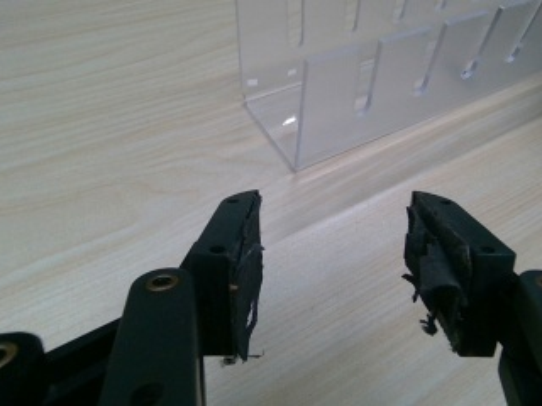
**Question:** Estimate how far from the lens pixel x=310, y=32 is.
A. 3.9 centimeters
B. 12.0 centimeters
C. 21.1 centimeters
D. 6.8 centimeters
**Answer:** C. 21.1 centimeters

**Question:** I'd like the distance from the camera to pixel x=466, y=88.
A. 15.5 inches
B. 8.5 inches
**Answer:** B. 8.5 inches

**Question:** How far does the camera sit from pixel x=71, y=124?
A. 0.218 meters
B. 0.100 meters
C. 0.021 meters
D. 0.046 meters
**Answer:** A. 0.218 meters

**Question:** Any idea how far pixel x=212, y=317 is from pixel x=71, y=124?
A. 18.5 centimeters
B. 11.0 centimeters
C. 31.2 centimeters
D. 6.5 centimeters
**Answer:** A. 18.5 centimeters

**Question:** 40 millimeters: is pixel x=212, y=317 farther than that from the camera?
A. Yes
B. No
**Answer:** A. Yes

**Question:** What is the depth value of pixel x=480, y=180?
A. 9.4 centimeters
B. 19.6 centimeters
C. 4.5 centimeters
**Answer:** B. 19.6 centimeters

